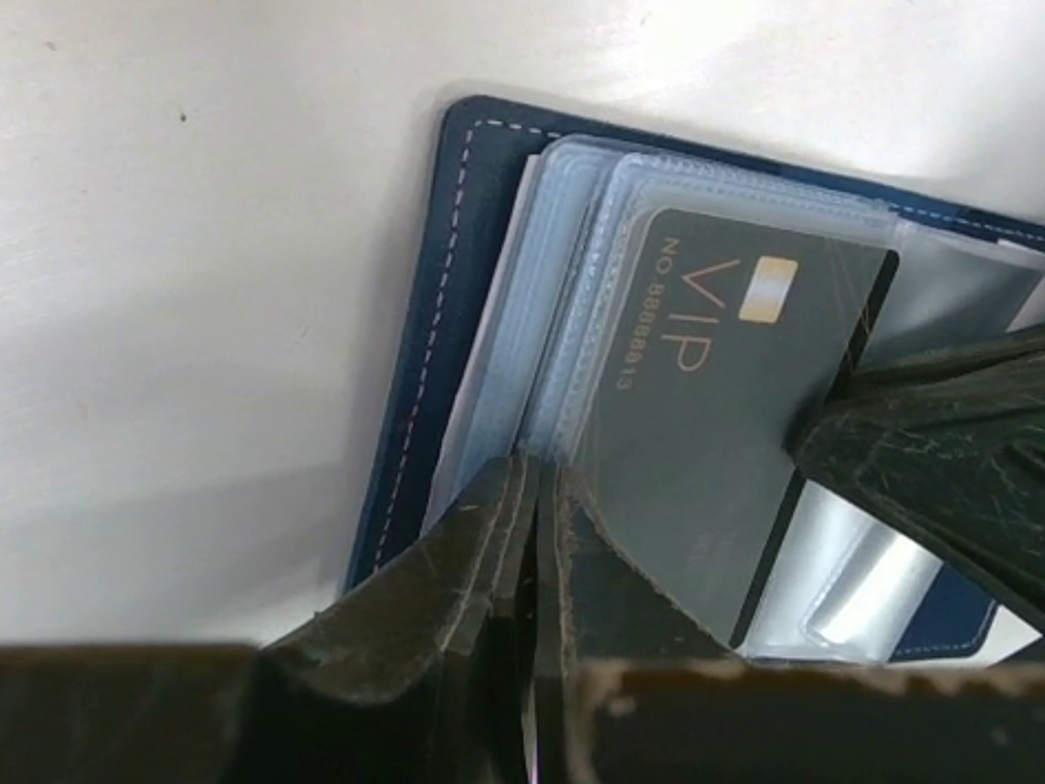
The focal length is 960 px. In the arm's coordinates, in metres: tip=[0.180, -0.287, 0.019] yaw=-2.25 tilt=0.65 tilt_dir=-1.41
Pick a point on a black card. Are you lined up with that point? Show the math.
Black card: pixel (741, 316)
Going straight down, the gripper lands at: (512, 447)
Error right in the image ~ 0.036 m
Error up in the image ~ 0.021 m
Image right, in the arm's axes = (cos(yaw), sin(yaw)) = (cos(-2.25), sin(-2.25)) = (-0.628, -0.778)
Image up, in the arm's axes = (-sin(yaw), cos(yaw)) = (0.778, -0.628)
Move = error right * image right + error up * image up = 0.036 * (-0.628, -0.778) + 0.021 * (0.778, -0.628) = (-0.006, -0.041) m
Target = tip + move = (0.180, -0.287) + (-0.006, -0.041) = (0.174, -0.328) m
Distance to move = sqrt((-0.006)**2 + (-0.041)**2) = 0.041 m
Lined up (within 0.02 m)? 0.041 >= 0.02, so no
